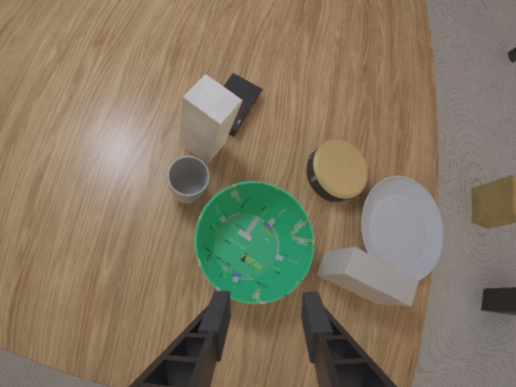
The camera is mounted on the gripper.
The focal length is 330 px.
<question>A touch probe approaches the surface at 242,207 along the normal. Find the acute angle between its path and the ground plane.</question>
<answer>32 degrees</answer>
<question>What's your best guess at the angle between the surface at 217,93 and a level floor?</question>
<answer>0 degrees</answer>
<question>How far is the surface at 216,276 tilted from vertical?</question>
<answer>25 degrees</answer>
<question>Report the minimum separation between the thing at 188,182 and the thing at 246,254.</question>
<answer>0.015 meters</answer>
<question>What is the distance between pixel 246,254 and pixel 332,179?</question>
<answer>0.149 meters</answer>
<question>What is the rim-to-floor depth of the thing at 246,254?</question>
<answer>0.054 meters</answer>
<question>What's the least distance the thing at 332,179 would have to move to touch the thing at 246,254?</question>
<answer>0.061 meters</answer>
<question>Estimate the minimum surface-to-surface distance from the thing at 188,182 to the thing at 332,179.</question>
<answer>0.142 meters</answer>
